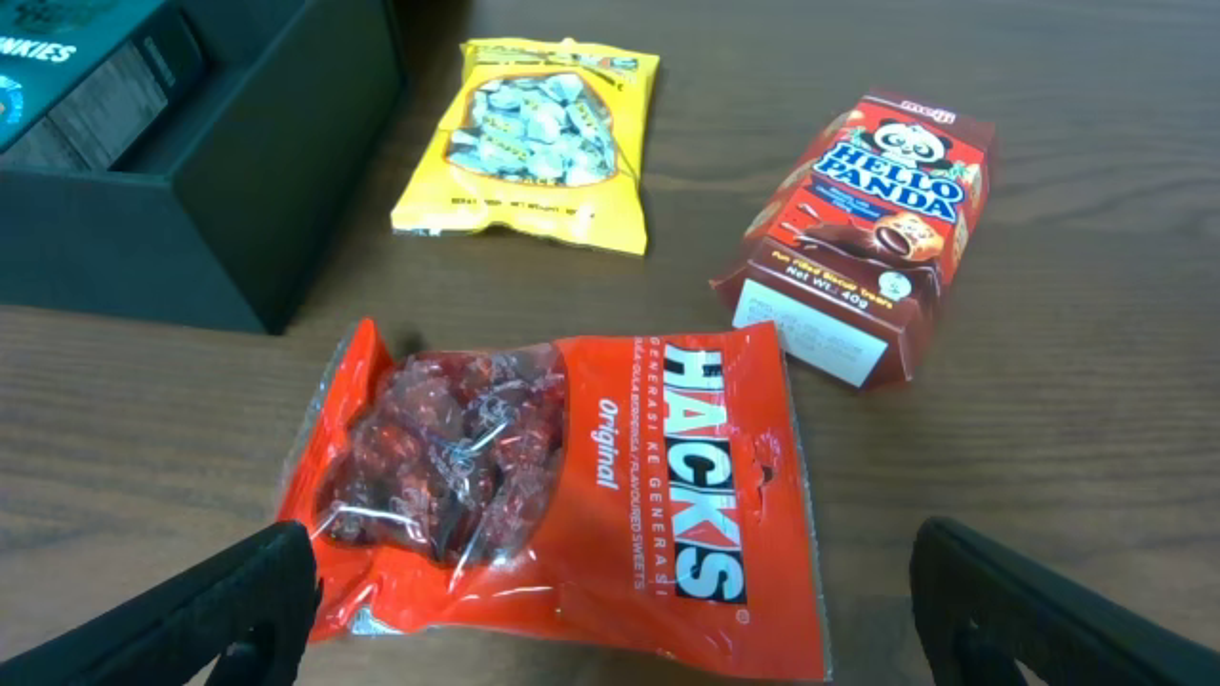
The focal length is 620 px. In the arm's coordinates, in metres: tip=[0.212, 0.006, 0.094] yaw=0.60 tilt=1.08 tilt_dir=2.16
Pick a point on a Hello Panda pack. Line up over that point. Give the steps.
Hello Panda pack: pixel (862, 229)
Where the gripper would land: (596, 680)
Gap right in the picture ≈ 0.097 m
Gap up in the picture ≈ 0.147 m
Picture right, in the arm's axes = (cos(yaw), sin(yaw)) = (cos(0.60), sin(0.60)) = (0.825, 0.565)
Picture up, in the arm's axes = (-sin(yaw), cos(yaw)) = (-0.565, 0.825)
Move = gap right · picture right + gap up · picture up = 0.097 · (0.825, 0.565) + 0.147 · (-0.565, 0.825) = (-0.003, 0.176) m
New position = tip + move = (0.212, 0.006) + (-0.003, 0.176) = (0.209, 0.182) m
Distance to move = √((-0.003)² + 0.176²) = 0.176 m
Lined up to begin with (within 0.02 m)? 0.176 ≥ 0.02, so no
